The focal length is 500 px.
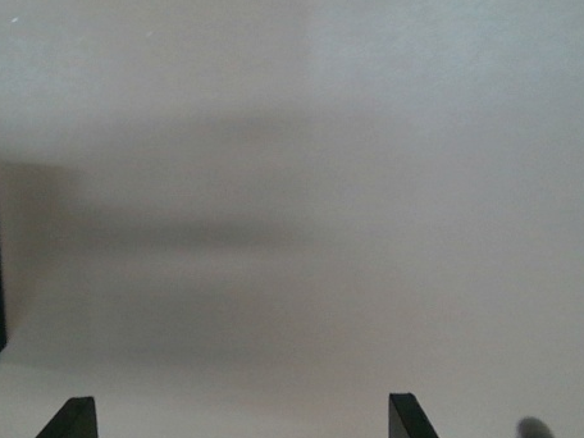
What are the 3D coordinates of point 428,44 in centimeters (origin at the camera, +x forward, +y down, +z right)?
(44.6, -15.6, 12.2)

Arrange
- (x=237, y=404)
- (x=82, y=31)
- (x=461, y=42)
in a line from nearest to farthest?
(x=461, y=42) < (x=82, y=31) < (x=237, y=404)

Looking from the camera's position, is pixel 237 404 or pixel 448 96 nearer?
pixel 448 96

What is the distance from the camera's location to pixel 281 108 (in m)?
0.476

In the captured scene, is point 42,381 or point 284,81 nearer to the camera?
point 284,81

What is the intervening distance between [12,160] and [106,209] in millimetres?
115

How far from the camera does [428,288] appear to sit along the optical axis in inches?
20.06

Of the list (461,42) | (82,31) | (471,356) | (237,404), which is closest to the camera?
(461,42)

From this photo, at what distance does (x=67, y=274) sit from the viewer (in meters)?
0.553

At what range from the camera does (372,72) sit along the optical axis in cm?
45.8

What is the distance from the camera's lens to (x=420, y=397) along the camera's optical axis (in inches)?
21.49

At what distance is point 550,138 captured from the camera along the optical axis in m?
0.457

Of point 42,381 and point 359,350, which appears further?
point 42,381

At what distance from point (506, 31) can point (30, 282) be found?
1.831 ft

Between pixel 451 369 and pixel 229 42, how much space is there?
40.4 centimetres

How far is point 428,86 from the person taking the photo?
45.6cm

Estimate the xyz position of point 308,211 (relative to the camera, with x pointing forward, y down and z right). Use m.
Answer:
(0.501, -0.007, 0.016)

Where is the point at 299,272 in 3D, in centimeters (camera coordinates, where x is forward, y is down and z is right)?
(52.0, 5.6, 0.7)

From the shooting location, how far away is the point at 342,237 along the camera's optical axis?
1.655 ft

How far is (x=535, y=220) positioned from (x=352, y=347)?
0.737ft

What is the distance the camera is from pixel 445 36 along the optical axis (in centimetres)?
44.3

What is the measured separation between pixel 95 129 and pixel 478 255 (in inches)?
15.99

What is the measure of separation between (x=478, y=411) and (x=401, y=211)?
24.4 cm
